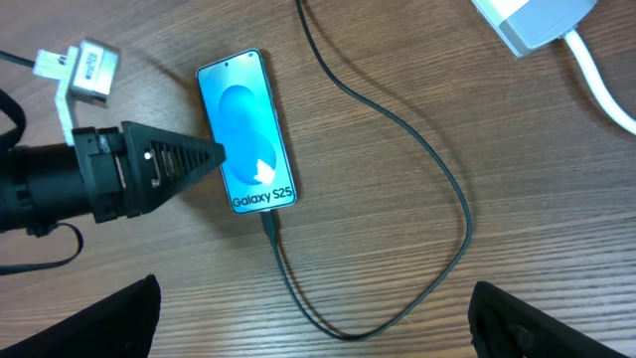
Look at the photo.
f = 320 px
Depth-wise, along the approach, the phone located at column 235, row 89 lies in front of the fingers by 233 mm.
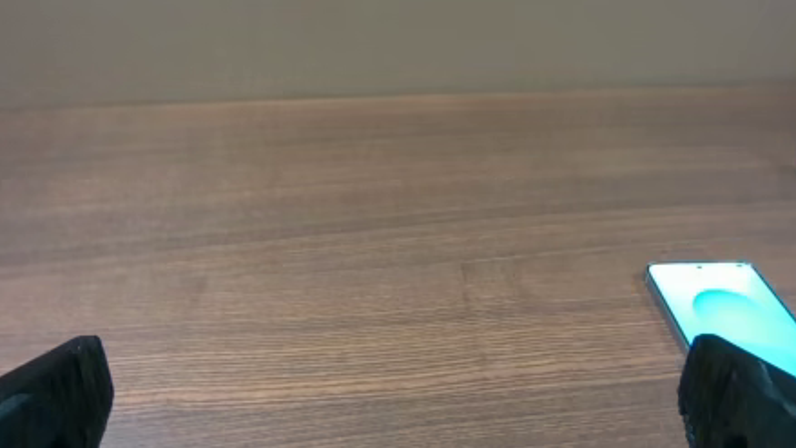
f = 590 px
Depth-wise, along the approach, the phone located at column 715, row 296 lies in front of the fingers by 212 mm.
